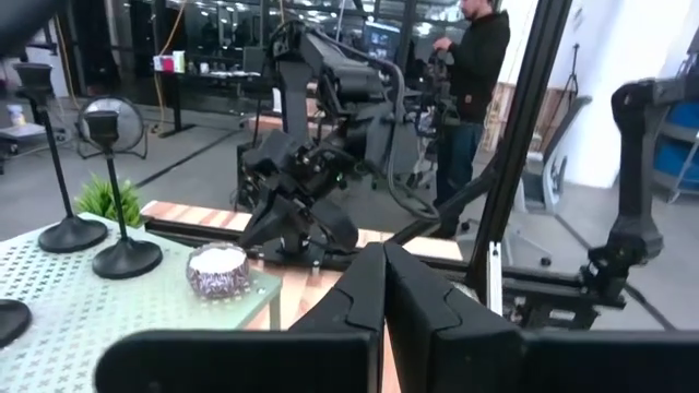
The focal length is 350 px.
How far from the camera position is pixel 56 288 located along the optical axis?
0.366 m

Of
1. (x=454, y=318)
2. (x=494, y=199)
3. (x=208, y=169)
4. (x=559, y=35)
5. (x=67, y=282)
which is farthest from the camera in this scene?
(x=208, y=169)

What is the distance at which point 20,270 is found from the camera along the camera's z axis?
38.5cm

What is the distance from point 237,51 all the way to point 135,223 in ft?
13.806

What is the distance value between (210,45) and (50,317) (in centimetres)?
464.5

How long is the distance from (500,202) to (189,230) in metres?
0.642

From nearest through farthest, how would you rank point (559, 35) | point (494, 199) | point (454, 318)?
1. point (454, 318)
2. point (559, 35)
3. point (494, 199)

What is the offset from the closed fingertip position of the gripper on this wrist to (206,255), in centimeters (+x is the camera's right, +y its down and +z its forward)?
(-17.8, 4.5, 30.1)

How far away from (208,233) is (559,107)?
412.9 cm

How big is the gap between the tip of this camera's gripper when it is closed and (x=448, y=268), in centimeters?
73.6

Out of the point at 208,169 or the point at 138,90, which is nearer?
the point at 208,169

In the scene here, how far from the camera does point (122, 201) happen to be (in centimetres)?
60.6

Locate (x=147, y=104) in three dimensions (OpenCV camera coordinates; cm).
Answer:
(-265.2, -126.2, 457.2)

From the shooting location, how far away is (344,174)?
404 millimetres

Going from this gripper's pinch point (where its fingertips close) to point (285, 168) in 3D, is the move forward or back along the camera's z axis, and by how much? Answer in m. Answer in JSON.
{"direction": "forward", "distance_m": 0.286}

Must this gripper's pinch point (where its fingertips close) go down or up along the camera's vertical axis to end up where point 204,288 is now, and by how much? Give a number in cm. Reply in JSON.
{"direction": "down", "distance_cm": 7.5}

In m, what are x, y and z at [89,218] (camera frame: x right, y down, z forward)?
(-0.363, 0.024, 0.484)

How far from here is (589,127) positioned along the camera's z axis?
12.369 feet

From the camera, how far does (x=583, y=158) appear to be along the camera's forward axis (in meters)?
3.923

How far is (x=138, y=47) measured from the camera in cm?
431.4

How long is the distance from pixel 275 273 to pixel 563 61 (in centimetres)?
412.5

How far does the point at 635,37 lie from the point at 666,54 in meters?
0.334

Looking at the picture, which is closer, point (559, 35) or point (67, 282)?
point (67, 282)

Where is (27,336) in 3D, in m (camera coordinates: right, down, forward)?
(-0.283, 0.119, 0.307)

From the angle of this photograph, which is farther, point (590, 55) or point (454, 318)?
point (590, 55)

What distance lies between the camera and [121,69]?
4.411 m

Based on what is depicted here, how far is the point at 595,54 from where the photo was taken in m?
3.570
